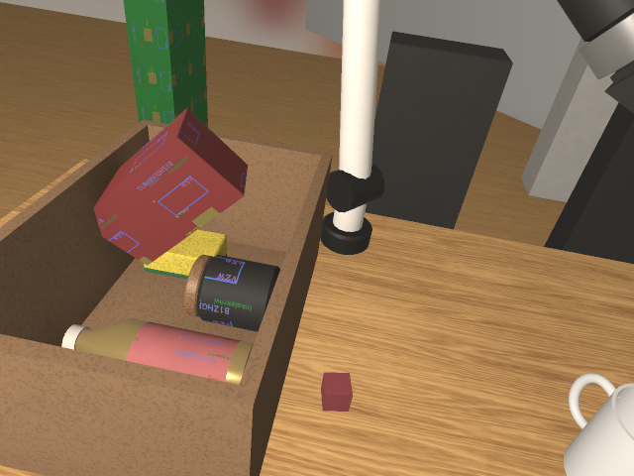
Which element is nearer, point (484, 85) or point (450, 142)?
point (484, 85)

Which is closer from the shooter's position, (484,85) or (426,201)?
(484,85)

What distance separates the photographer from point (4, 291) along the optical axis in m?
0.393

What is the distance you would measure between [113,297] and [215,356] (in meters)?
0.211

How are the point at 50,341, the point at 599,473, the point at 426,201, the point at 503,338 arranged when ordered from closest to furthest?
1. the point at 599,473
2. the point at 50,341
3. the point at 503,338
4. the point at 426,201

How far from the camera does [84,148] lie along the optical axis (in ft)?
8.013

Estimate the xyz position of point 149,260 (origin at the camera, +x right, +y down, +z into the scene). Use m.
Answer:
(-0.211, 0.028, 0.563)

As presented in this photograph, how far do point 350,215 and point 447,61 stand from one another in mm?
1116

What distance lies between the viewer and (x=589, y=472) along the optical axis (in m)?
0.418

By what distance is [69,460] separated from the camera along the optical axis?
368 millimetres

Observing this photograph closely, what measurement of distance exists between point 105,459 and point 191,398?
0.134 metres

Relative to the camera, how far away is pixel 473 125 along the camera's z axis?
1.647 metres

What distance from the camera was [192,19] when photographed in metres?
1.548

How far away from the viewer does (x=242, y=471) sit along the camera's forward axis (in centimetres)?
33.1

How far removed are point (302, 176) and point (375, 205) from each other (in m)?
1.340

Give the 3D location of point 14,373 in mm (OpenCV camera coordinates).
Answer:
(-205, 92, 304)

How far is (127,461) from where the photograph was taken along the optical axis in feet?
1.155
